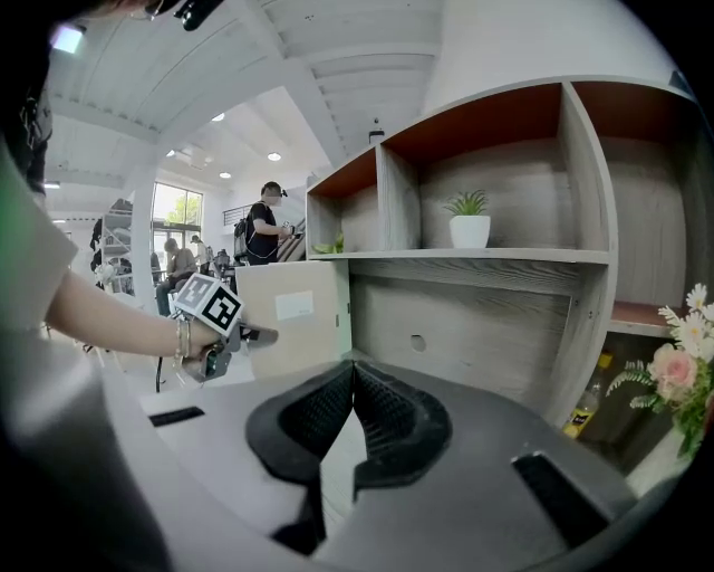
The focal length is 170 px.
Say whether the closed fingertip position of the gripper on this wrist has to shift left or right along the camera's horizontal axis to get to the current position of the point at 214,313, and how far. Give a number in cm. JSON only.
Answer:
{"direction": "left", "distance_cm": 20.1}

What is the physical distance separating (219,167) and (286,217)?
3.451 m

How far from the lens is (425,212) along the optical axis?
0.352 meters

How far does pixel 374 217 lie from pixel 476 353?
1.401ft

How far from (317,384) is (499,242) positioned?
13.61 inches

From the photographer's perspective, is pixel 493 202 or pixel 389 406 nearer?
pixel 389 406

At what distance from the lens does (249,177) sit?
15.726ft

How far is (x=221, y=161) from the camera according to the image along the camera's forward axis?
3.581 m

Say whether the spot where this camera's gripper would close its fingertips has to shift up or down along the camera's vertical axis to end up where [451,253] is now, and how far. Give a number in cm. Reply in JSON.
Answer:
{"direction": "up", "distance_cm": 8.8}

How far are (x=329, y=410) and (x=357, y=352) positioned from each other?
52.2 centimetres

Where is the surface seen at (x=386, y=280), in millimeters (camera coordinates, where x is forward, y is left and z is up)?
(452, -81, -4)

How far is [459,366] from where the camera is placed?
0.316m

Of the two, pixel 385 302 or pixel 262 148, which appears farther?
pixel 262 148

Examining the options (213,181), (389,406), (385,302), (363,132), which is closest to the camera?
(389,406)

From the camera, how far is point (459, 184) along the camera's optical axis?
284mm

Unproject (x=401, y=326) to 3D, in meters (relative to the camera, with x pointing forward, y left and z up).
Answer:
(0.434, -0.119, -0.127)

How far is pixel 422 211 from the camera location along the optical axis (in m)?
0.357

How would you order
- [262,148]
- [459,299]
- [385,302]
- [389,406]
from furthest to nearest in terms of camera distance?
[262,148], [385,302], [459,299], [389,406]

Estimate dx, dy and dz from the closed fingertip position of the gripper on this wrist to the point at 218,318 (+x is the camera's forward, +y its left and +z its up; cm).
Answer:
(9.9, 19.9, -0.5)

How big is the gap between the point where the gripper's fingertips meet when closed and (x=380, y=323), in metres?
0.399

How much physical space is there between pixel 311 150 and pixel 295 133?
808mm

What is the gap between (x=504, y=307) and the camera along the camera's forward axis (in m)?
0.243

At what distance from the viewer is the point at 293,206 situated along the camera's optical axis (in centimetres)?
377.9

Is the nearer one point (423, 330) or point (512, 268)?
point (512, 268)

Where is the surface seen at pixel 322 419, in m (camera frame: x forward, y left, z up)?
(0.073, 0.018, -0.074)

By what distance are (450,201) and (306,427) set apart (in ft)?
1.311

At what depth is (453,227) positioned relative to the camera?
22.8cm
